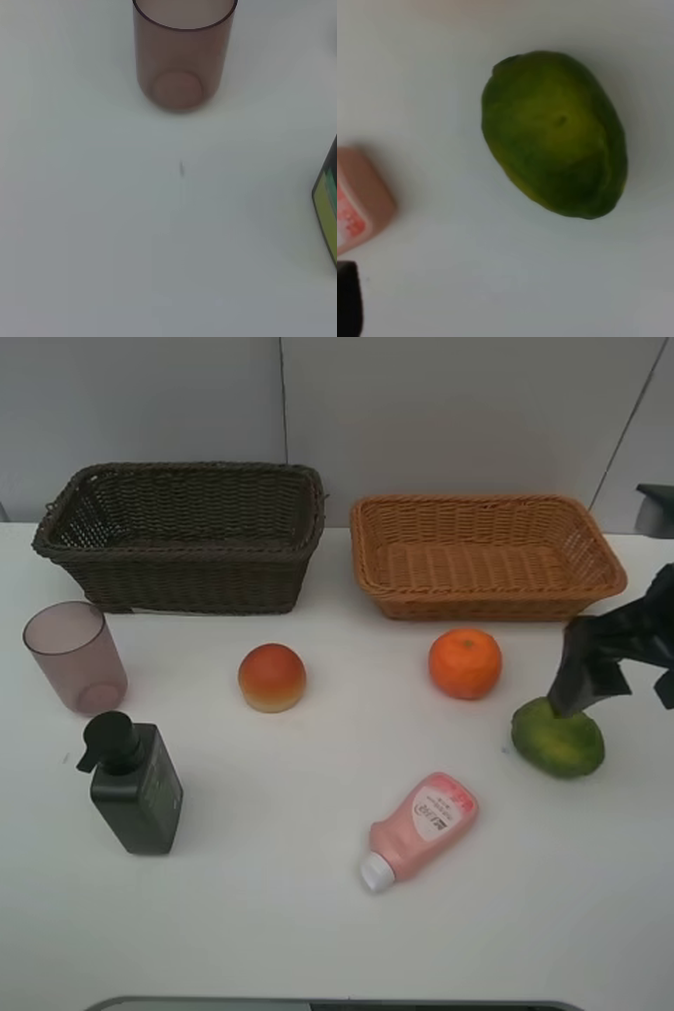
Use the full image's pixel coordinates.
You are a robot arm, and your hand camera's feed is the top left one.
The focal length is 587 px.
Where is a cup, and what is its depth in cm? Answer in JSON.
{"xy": [182, 34], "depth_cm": 35.4}
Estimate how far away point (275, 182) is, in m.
0.396
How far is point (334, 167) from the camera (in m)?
0.335
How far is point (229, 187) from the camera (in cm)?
39.3
